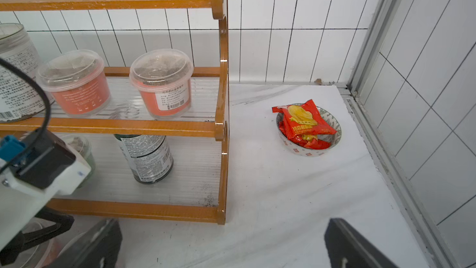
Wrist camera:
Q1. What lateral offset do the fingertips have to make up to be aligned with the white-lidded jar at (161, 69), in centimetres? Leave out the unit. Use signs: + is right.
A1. -7.9

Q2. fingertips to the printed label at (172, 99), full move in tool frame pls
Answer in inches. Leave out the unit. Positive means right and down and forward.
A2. [-2.6, 1.0, 7.2]

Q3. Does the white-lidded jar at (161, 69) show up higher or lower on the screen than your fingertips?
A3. higher

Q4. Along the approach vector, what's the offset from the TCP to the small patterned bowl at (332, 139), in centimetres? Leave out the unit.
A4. 27.1

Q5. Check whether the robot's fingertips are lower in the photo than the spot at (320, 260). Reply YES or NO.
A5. NO

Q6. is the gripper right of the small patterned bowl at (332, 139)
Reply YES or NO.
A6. NO

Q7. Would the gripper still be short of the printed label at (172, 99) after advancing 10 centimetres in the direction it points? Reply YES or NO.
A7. YES

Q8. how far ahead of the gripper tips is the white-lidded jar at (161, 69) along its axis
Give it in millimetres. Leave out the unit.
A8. 195

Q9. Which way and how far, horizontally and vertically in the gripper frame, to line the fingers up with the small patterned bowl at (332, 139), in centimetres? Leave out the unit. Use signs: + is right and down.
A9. [19.9, 14.0]

